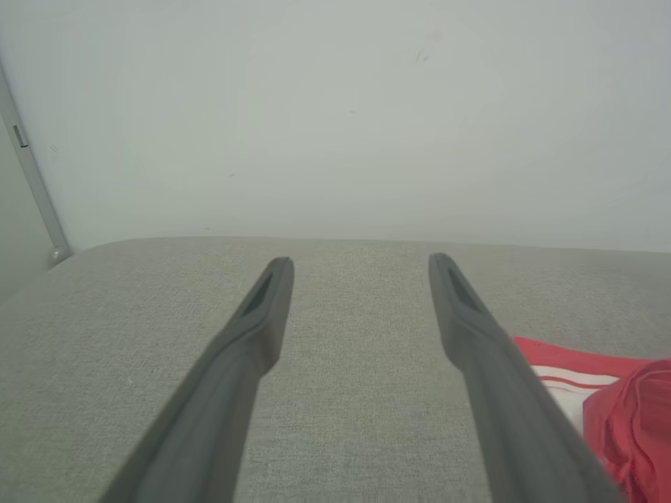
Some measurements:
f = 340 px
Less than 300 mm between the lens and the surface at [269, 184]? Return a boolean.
False
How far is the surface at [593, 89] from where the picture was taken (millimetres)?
Approx. 521 mm
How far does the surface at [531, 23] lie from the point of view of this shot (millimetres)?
Approx. 485 mm
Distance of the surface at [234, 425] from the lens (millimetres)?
Approx. 67 mm
